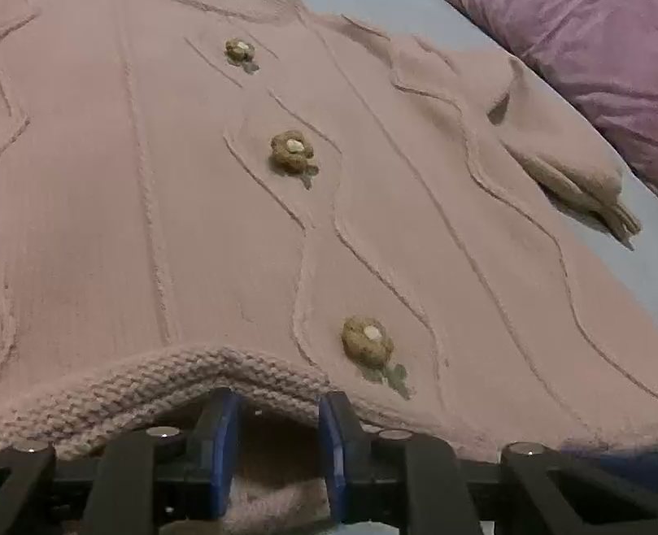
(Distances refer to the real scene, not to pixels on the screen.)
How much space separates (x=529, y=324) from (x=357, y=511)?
0.238 metres

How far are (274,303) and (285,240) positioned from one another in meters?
0.043

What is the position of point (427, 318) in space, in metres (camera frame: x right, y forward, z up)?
(0.046, 0.279, -0.024)

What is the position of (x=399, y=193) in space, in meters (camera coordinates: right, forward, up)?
(0.042, 0.352, 0.043)

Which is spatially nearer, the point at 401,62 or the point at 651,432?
the point at 651,432

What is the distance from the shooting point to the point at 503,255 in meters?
0.351

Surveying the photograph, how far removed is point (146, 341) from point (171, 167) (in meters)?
0.108

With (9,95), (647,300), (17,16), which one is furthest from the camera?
(647,300)

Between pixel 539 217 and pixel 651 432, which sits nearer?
pixel 651 432

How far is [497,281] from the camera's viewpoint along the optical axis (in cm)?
32.9

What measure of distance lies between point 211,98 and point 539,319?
22.8cm

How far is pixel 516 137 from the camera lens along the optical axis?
0.516m

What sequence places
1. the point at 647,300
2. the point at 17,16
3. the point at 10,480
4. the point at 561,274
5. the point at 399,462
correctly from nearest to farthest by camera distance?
the point at 10,480
the point at 399,462
the point at 17,16
the point at 561,274
the point at 647,300

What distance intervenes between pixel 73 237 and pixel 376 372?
13.0 cm

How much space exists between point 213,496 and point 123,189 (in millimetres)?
185

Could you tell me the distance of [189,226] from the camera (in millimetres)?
254

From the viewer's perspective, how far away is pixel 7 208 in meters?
0.208

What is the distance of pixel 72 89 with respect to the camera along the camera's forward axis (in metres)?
0.287

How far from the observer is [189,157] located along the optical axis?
291mm

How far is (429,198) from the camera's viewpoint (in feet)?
1.195

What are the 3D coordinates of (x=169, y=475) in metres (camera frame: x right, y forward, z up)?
(-0.026, 0.095, -0.035)

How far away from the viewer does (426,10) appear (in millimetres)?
894
